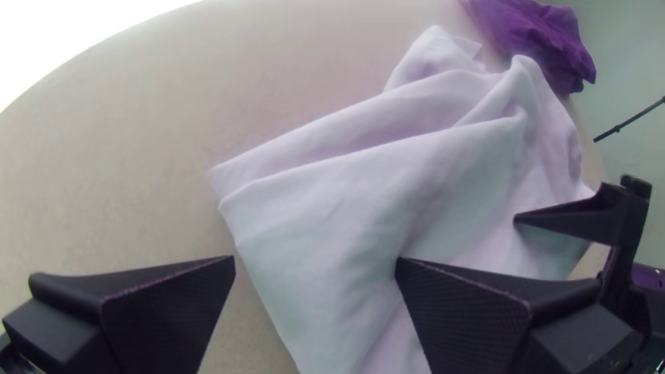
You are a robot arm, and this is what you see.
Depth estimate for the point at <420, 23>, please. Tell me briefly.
The camera depth at the point at <420, 23> is 26.0 cm.

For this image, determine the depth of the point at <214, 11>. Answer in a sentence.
The camera sees the point at <214, 11> at a depth of 18.2 cm.

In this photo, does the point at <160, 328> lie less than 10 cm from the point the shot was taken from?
yes

